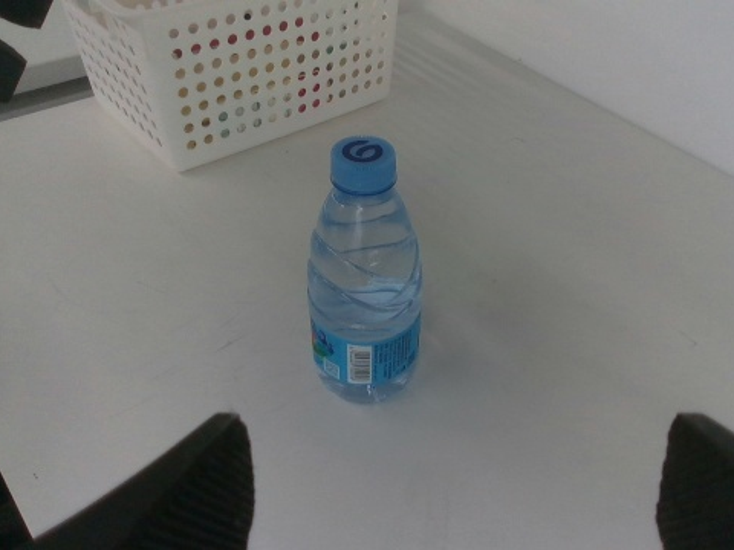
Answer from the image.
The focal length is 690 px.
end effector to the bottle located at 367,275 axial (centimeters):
22.7
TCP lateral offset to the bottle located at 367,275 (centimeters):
3.7 left
